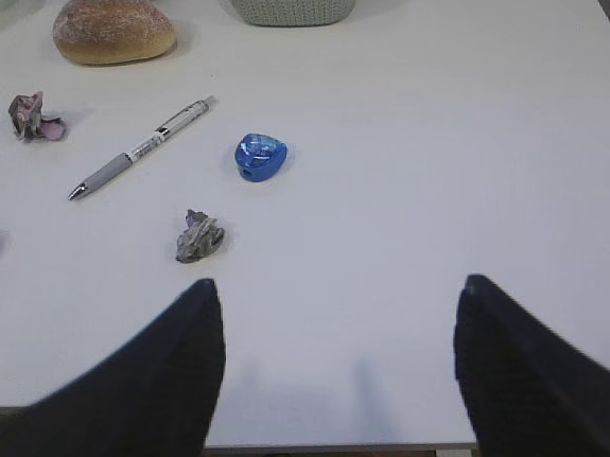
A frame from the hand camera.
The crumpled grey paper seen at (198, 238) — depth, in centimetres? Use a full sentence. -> The z-distance from the camera to the crumpled grey paper seen at (198, 238) is 37.1cm.
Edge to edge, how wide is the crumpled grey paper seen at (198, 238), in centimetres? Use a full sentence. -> To fit around the crumpled grey paper seen at (198, 238), the fingers should spread 2.8cm.
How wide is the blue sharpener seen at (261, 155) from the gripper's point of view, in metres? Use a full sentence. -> The physical width of the blue sharpener seen at (261, 155) comes out to 0.042m.
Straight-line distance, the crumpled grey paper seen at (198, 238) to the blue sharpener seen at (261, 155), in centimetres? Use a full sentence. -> The actual distance between the crumpled grey paper seen at (198, 238) and the blue sharpener seen at (261, 155) is close to 8.4cm.
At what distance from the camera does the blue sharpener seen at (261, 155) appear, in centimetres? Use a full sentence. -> The blue sharpener seen at (261, 155) lies at roughly 41.4cm from the camera.
